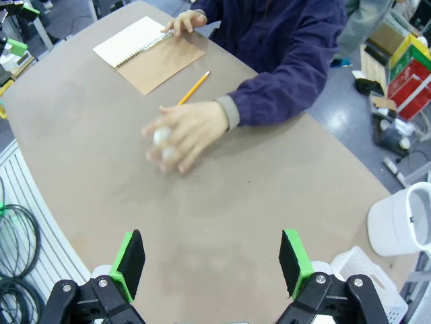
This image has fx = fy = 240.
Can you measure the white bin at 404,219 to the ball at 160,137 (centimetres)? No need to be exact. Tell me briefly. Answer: The straight-line distance between the white bin at 404,219 and the ball at 160,137 is 47 cm.
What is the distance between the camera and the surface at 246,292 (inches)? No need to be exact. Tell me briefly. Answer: The range from the camera to the surface at 246,292 is 16 in.
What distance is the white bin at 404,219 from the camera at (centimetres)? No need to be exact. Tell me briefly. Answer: The z-distance from the camera to the white bin at 404,219 is 35 cm.
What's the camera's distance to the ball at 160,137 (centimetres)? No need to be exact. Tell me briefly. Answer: The depth of the ball at 160,137 is 41 cm.
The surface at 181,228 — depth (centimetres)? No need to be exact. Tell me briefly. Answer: The distance from the camera to the surface at 181,228 is 45 cm.
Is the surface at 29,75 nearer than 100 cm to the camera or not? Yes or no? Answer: yes
